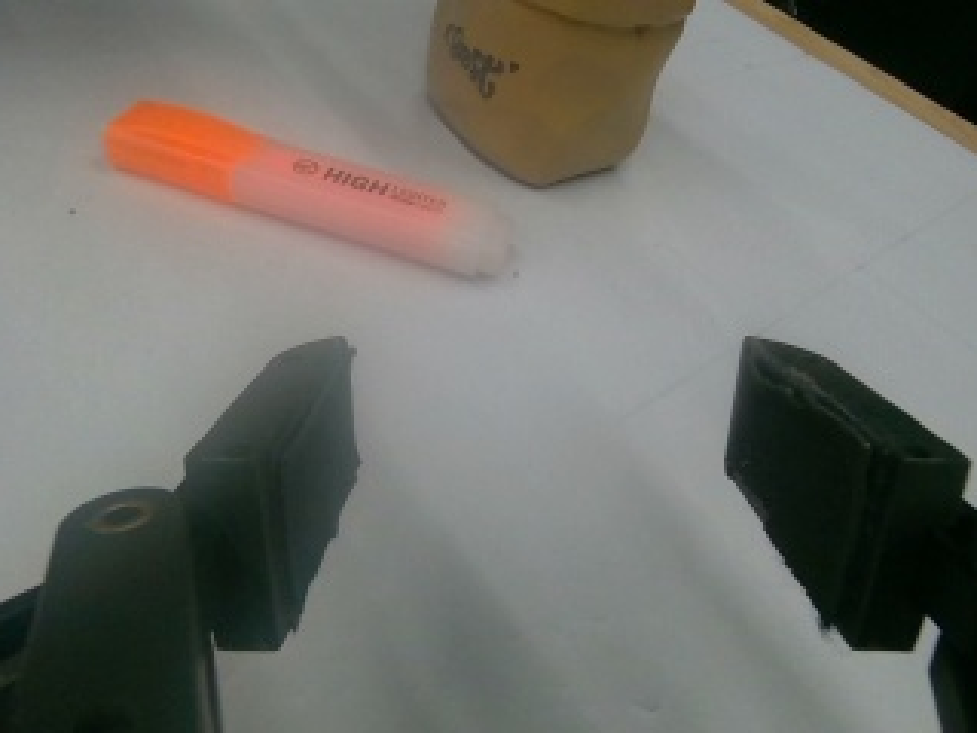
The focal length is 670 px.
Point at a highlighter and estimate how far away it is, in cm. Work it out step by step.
Position in the image: (178, 145)
Opposite edges: (112, 124), (507, 250)
Apparent size = √((507 − 112)² + (250 − 124)²) = 415 px
Actual size ≈ 12.0 cm
Distance = focal length × actual size / apparent size = 670 × 12.0 / 415 = 19.4 cm
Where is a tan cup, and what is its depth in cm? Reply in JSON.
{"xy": [541, 65], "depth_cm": 20.0}
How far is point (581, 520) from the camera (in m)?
0.152
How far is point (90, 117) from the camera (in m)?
0.210
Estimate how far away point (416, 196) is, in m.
0.192
